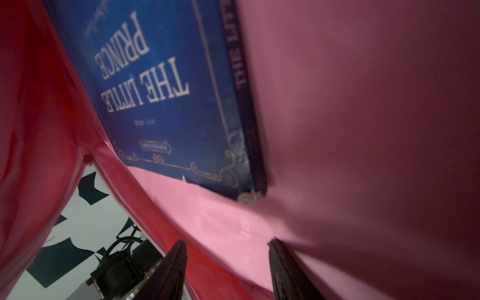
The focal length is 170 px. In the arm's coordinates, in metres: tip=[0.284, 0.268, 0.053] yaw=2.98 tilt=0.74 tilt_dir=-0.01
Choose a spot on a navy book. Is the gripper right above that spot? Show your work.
Navy book: at (157, 56)
Where the gripper would land: (253, 234)
Gap right in the picture ≈ -0.037 m
Gap up in the picture ≈ 0.087 m
Picture right, in the arm's axes = (cos(yaw), sin(yaw)) = (cos(2.98), sin(2.98)) = (-0.987, 0.161)
Picture up, in the arm's axes = (-sin(yaw), cos(yaw)) = (-0.161, -0.987)
Move = gap right × picture right + gap up × picture up = -0.037 × (-0.987, 0.161) + 0.087 × (-0.161, -0.987) = (0.023, -0.092) m
Target = tip + move = (0.284, 0.268) + (0.023, -0.092) = (0.307, 0.176) m
Distance to move = √(0.023² + (-0.092)²) = 0.095 m
Lined up (within 0.02 m)? 0.095 ≥ 0.02, so no
